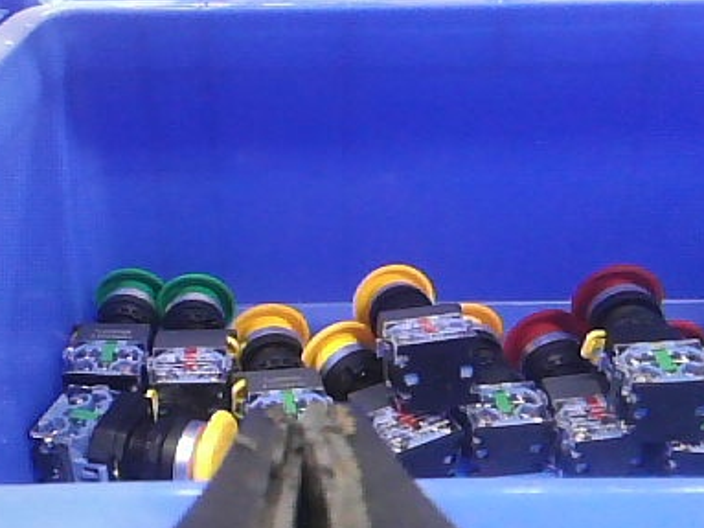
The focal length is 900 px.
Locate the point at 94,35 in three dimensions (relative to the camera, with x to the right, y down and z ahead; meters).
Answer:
(-0.115, -0.101, 0.399)

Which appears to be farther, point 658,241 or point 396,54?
point 658,241

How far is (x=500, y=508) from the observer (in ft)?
0.465

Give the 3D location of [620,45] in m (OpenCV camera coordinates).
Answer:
(0.120, -0.098, 0.418)

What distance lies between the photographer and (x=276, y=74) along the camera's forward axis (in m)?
0.412

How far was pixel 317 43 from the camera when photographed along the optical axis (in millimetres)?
407

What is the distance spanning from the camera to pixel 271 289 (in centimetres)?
46.4

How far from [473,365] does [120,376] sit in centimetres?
14.6

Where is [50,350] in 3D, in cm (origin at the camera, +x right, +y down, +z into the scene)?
(-12.7, 3.6, 37.6)

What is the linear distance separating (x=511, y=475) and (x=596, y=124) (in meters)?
0.172

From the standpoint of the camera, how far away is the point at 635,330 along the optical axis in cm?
37.7

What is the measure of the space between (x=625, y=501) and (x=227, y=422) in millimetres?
226

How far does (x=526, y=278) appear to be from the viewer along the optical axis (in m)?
0.471

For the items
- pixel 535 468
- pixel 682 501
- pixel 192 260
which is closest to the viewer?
pixel 682 501

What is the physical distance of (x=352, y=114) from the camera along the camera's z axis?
0.423 m

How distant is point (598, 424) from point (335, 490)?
0.294 meters

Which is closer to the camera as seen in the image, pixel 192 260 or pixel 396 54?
pixel 396 54

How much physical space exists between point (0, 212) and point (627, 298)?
0.257 meters

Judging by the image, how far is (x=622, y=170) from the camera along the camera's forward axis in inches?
17.59

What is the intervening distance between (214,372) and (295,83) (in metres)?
0.137

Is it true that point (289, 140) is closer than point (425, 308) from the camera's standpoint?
No

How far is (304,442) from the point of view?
10.3 cm

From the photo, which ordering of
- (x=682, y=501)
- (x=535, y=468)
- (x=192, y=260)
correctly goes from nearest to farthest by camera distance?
(x=682, y=501), (x=535, y=468), (x=192, y=260)
